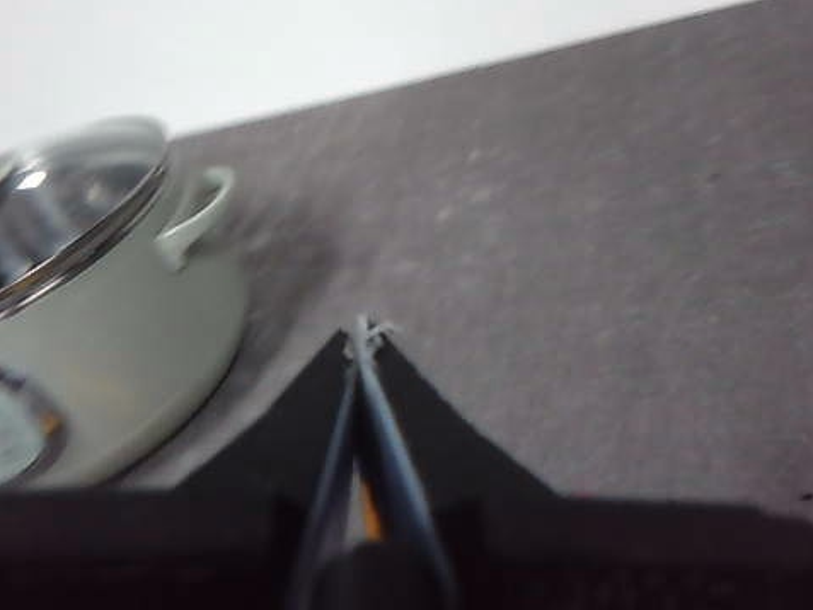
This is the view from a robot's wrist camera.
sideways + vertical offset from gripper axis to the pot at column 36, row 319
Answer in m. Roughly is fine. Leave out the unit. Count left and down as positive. [0.16, 0.11]
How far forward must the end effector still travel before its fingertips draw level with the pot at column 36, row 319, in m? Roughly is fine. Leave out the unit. 0.20
